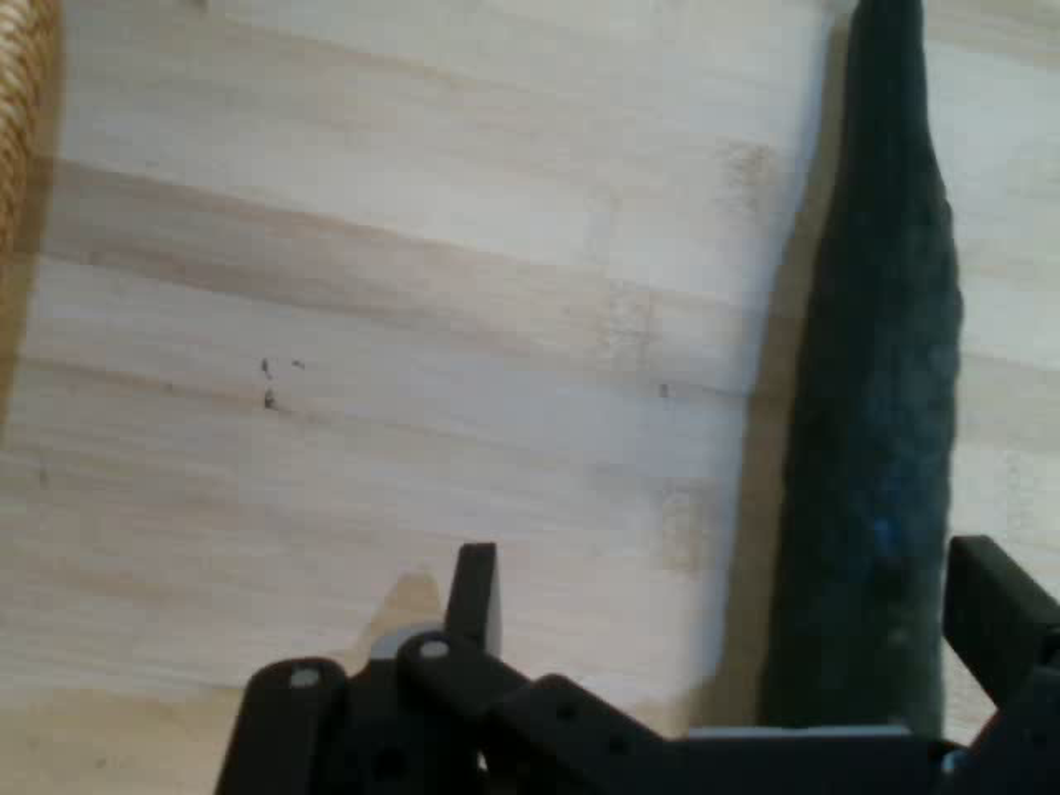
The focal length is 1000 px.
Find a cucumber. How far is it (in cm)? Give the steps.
Pixel: (875, 431)
Endpoints: (797, 358), (958, 373)
Size in pixels = √((958 - 797)² + (373 - 358)²) = 162 px
Real size ≈ 4.0 cm
Distance from the camera = focal length · real size / size in pixels = 1000 · 4.0 / 162 = 24.7 cm
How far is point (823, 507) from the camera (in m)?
0.235
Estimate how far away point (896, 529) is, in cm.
23.0
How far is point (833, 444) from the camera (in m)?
0.239
